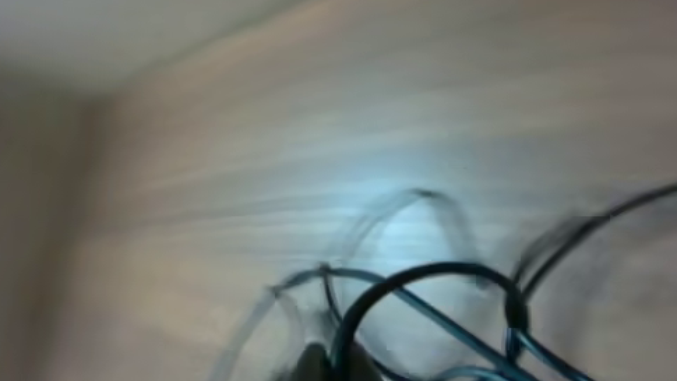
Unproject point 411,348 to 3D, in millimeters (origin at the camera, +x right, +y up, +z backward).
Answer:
(53, -115, -327)

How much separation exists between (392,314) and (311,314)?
0.09 m

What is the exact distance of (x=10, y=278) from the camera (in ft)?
2.65

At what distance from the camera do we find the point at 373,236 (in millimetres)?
375

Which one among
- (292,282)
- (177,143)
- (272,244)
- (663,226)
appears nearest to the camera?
(663,226)

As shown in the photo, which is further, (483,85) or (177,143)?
(177,143)

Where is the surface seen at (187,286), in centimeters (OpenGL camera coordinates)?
(-18.6, -11.9, -55.6)

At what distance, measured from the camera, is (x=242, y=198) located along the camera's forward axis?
516 millimetres

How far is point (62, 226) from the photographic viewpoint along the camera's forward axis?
34.22 inches

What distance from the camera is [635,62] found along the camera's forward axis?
0.27 m

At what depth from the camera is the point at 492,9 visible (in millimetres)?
345

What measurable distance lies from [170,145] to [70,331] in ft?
1.35

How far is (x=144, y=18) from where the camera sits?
24.12 inches

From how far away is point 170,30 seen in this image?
632mm

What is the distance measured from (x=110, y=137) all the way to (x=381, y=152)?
668 millimetres

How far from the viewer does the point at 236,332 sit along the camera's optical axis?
0.47 metres

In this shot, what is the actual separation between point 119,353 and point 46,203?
0.38m

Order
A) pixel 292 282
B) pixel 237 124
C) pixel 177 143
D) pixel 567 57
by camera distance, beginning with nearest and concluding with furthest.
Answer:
pixel 567 57 → pixel 292 282 → pixel 237 124 → pixel 177 143

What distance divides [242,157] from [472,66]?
0.29 m

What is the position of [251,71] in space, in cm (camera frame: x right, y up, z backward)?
(-10.6, 14.6, -56.0)

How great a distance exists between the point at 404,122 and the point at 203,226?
11.98 inches

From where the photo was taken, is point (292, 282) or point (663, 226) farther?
point (292, 282)

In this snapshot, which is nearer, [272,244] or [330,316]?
[330,316]
